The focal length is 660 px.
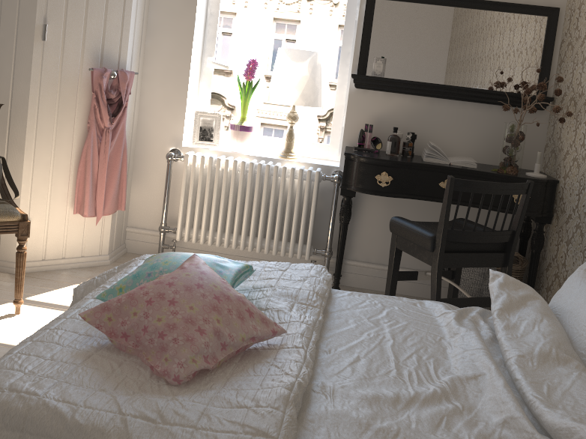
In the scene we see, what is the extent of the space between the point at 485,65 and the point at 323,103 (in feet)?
3.24

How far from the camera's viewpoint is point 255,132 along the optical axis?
163 inches

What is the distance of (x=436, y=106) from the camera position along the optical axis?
374 centimetres

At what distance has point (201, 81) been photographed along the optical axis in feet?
13.5

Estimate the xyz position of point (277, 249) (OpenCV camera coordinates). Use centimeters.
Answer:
(-9, 17, 388)

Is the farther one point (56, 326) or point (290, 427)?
point (56, 326)

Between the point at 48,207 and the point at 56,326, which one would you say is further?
the point at 48,207

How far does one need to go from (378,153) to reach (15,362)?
2.48 metres

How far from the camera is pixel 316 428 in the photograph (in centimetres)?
144

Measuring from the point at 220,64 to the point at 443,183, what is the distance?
1553 mm

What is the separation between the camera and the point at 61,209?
3.58 m

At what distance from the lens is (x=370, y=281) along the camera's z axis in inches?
156

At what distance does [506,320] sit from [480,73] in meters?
2.00

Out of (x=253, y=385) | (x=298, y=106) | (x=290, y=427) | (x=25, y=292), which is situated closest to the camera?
(x=290, y=427)

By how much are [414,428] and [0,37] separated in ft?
9.32

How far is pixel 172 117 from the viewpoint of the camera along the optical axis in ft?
12.8

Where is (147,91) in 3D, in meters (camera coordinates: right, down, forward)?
(-0.88, -0.76, 3.89)

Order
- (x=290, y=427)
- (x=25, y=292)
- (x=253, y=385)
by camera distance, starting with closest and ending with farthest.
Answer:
(x=290, y=427) → (x=253, y=385) → (x=25, y=292)

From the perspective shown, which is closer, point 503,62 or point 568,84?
point 568,84

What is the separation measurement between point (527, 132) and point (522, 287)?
1768 mm

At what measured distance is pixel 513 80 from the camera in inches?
144

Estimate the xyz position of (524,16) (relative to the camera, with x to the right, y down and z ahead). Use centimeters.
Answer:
(129, -112, 358)

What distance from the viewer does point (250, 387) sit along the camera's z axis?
1.48 meters
